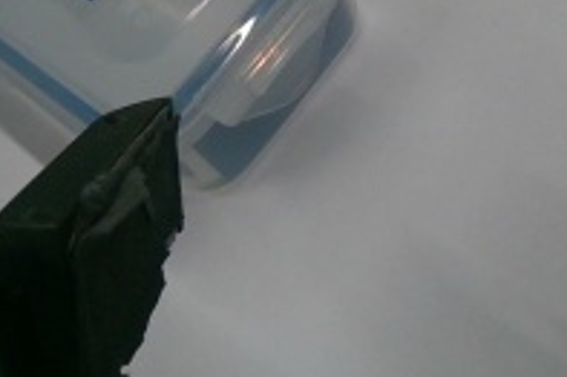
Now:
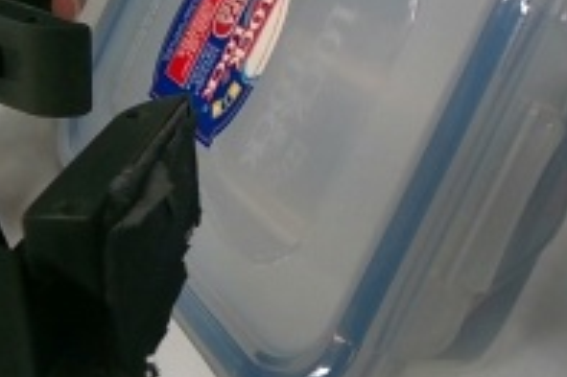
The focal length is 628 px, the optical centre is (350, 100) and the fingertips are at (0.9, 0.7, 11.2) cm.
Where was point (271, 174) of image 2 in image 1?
[142, 18]
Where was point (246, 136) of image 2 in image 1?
out of view
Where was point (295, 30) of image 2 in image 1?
out of view
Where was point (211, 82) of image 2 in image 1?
out of view
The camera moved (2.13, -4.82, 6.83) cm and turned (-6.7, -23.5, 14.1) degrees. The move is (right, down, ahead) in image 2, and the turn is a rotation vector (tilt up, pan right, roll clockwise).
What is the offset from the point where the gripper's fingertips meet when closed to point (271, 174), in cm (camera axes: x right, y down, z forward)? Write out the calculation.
Match in image 1: (142, 18)
Lens distortion: small
Without the rotation = (142, 18) rotated by (6.7, 23.5, -14.1) degrees = (381, -31)
Shift in y = -31 - 174 = -205 px
Pixels from centre = -31 - 100 = -131 px
Depth = (focal length × move down - pixels from centre × move ahead) / shift = (628 × (-4.82) - (-131) × 6.83) / (-205) = (-3026.96 - (-894.73)) / (-205) = -2132.23 / (-205) = 10.4 cm
Right of the camera = (x - centre x) × depth / focal length = (271 - 350) × 10.4 / 628 = -1.3 cm
Down from the camera = (y - centre y) × depth / focal length = (174 - 100) × 10.4 / 628 = 1.2 cm
Offset = (right, down, depth) - fingertips = (-1.3, 1.2, 10.4) - (0.9, 0.7, 11.2) = (-2.2, 0.5, -0.8) cm
Would closing now pinch that exact spot? maybe
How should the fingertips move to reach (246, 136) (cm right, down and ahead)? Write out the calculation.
Match in image 1: out of view, so can't triangulate
Depth by eye ≈ 11.1 cm
Right of the camera = (x - centre x) × depth / focal length = (246 - 350) × 11.1 / 628 = -1.8 cm
Down from the camera = (y - centre y) × depth / focal length = (136 - 100) × 11.1 / 628 = 0.6 cm
Offset = (right, down, depth) - fingertips = (-1.8, 0.6, 11.1) - (0.9, 0.7, 11.2) = (-2.7, -0.1, -0.1) cm
Would closing now pinch that exact spot? maybe
